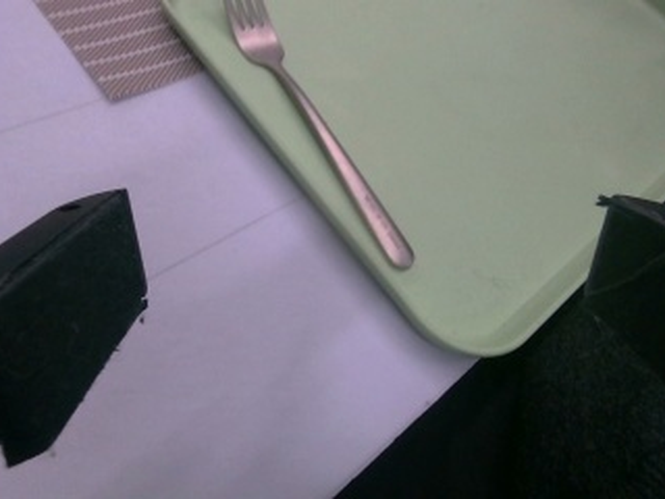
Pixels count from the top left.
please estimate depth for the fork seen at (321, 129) Somewhere near 22.6 cm.
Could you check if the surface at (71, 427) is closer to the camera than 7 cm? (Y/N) N
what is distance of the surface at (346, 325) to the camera About 18.7 cm from the camera.
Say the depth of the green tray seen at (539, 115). Its depth is about 27.5 cm.
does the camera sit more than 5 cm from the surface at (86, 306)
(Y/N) Y
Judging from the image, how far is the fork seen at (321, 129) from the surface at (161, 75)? approx 8.4 cm
